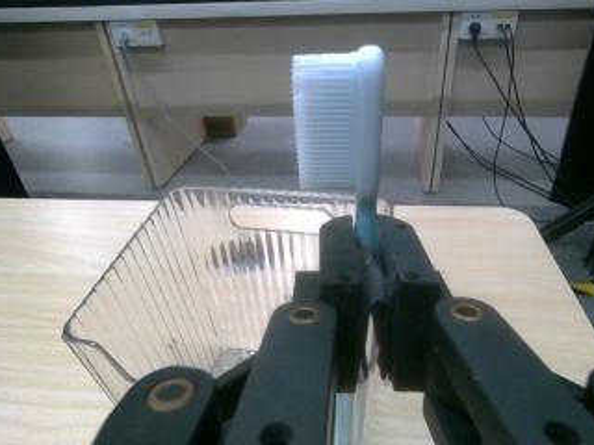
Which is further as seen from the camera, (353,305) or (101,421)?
(101,421)

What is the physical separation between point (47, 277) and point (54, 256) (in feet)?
0.095

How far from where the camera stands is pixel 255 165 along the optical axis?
2.023 metres

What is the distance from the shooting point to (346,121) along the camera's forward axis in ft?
0.293

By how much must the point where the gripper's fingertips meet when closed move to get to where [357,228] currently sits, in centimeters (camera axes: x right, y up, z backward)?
(-0.2, 0.5, 1.2)

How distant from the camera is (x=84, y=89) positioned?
166.7 cm

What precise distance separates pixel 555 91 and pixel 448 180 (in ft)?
1.822

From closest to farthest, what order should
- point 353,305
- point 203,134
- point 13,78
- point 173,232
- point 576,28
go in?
1. point 353,305
2. point 173,232
3. point 576,28
4. point 13,78
5. point 203,134

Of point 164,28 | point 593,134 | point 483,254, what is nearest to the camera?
point 483,254

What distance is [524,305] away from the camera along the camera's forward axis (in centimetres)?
27.8

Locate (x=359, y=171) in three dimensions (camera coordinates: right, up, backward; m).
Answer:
(0.014, 0.012, -0.091)

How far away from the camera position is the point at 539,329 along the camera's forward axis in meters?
0.258

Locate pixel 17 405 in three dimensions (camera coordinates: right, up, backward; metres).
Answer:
(-0.163, -0.107, -0.247)

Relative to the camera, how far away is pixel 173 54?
153.8cm

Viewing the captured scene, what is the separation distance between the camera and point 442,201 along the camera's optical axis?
1.637 m

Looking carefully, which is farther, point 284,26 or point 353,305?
point 284,26

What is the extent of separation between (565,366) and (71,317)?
10.39 inches

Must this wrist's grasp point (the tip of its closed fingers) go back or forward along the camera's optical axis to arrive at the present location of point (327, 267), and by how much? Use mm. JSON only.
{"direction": "back", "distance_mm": 29}

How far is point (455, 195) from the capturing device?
1.664 meters

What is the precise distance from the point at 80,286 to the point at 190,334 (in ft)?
0.520

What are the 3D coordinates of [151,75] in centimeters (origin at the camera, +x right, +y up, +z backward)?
(-56.2, 57.2, -160.2)

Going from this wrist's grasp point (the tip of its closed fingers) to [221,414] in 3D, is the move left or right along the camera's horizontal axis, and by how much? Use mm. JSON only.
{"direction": "left", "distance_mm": 28}

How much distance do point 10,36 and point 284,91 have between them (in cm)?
104.5

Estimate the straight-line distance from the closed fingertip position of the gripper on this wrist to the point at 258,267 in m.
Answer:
0.115

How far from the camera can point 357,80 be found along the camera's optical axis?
84mm

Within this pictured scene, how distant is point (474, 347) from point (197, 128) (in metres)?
2.243

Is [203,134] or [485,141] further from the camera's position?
[203,134]
